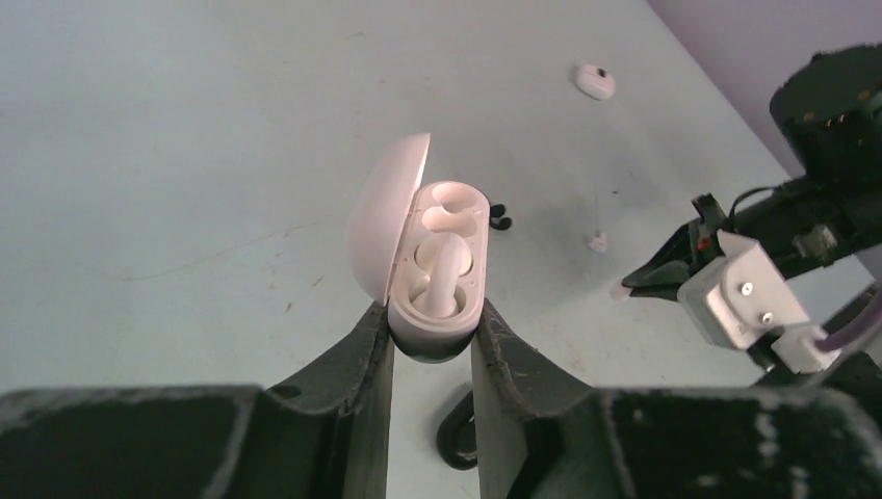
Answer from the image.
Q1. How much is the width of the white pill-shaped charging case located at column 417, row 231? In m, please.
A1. 0.039 metres.

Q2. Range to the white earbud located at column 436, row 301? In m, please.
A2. 0.111 metres.

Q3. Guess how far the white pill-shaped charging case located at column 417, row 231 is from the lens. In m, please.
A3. 0.128 metres.

